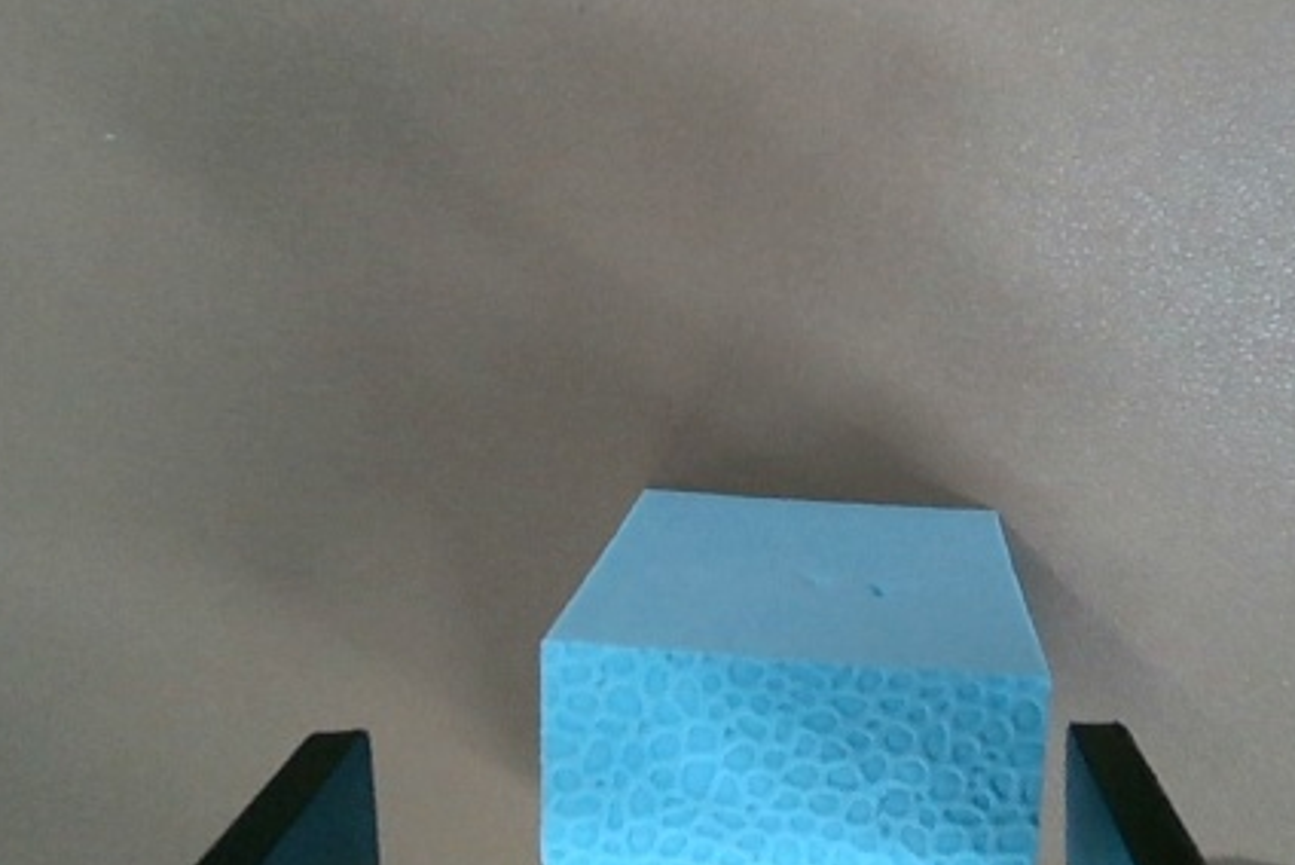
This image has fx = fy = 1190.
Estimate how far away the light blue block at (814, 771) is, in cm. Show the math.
True size ~ 5.9 cm
Edges: (543, 769), (1038, 774)
Size in pixels = sqrt((1038 - 543)**2 + (774 - 769)**2) = 495 px
Distance = focal length * true size / size in pixels = 1190 * 5.9 / 495 = 14.2 cm
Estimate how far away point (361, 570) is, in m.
0.200
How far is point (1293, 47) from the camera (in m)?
0.177
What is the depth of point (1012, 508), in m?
0.190
